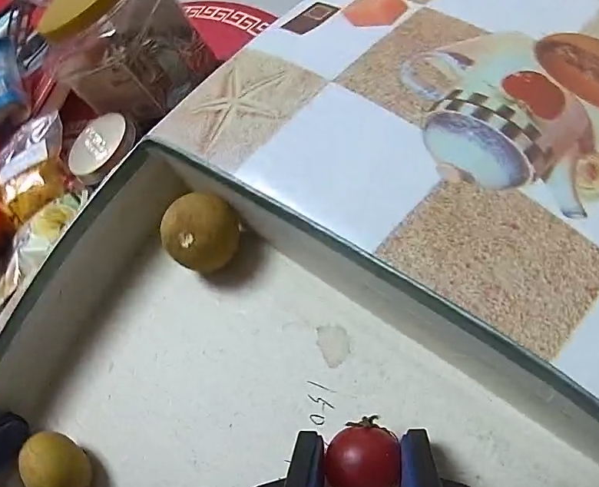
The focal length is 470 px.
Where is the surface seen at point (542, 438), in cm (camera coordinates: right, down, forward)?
(6.7, 5.3, 11.0)

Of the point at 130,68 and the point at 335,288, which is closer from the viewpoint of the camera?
the point at 335,288

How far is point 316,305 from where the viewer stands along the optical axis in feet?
0.481

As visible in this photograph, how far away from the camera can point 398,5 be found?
20.6 centimetres

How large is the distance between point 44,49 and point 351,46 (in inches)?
22.40

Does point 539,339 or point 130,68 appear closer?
point 539,339

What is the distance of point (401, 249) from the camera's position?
0.492 feet

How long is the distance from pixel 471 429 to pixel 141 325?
11.7cm

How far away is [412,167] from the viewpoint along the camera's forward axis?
0.535 ft

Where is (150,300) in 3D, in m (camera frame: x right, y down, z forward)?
(-0.055, 0.019, 0.167)

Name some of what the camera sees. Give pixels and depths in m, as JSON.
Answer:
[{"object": "tray floor", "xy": [186, 388], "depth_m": 0.147}, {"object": "red cherry tomato", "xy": [361, 462], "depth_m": 0.104}]

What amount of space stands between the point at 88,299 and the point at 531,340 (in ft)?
0.521

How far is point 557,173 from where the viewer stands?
0.478ft

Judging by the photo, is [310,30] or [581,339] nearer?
[581,339]

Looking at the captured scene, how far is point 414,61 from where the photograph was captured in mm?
185

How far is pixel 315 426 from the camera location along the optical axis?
129 millimetres

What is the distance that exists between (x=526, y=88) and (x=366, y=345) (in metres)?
0.119

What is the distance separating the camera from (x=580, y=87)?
15.8cm
